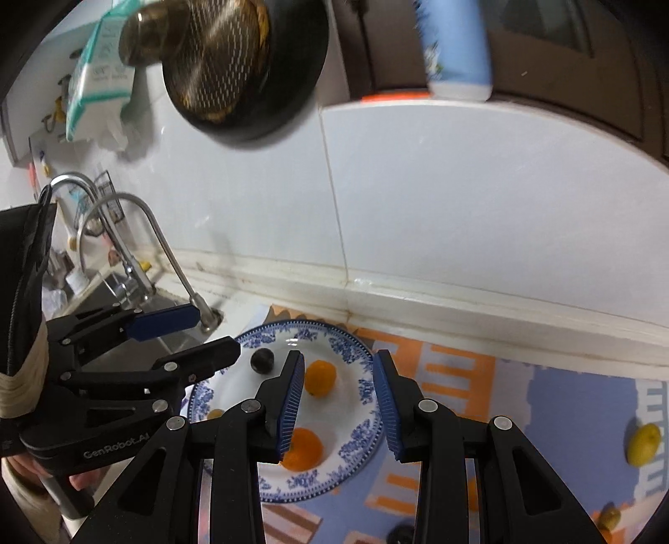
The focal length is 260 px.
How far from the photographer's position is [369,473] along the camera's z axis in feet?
0.590

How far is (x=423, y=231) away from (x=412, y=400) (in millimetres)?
190

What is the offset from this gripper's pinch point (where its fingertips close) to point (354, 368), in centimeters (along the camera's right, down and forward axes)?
(1.5, 4.7, 13.1)

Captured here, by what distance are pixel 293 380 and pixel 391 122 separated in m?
0.203

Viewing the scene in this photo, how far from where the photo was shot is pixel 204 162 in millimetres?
289

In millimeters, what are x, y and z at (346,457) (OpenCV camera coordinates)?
(7, 145, 186)

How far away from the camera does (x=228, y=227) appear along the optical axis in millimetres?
357

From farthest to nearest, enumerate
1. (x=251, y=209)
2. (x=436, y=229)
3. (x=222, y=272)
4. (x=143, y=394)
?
(x=222, y=272) > (x=251, y=209) > (x=436, y=229) > (x=143, y=394)

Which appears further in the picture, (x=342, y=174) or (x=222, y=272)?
(x=222, y=272)

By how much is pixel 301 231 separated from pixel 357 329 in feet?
0.442

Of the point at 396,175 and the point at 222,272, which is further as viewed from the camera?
the point at 222,272

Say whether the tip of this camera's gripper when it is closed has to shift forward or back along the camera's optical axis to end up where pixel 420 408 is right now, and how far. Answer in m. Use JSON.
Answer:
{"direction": "back", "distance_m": 0.054}

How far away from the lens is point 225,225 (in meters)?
0.355

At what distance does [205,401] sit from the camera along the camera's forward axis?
0.801 ft

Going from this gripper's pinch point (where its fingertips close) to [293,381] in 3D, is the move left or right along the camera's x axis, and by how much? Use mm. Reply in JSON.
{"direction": "left", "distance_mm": 19}

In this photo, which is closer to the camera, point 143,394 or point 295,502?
point 143,394

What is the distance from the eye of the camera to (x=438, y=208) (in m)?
0.214

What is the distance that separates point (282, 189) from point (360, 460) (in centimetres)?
28.4

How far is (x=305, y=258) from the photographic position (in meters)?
0.330

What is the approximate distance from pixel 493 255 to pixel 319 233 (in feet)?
0.627

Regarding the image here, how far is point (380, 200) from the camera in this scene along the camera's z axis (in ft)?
0.772

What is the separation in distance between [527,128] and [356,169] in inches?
6.34

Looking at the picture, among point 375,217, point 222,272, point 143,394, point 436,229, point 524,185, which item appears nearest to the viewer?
point 143,394

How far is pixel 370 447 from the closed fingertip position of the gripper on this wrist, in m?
0.119

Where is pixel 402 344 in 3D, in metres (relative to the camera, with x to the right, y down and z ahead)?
(0.071, 0.063, 0.278)

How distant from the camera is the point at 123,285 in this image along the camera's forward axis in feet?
1.398

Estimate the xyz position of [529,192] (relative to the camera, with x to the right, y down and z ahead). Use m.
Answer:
(0.161, -0.081, 0.163)
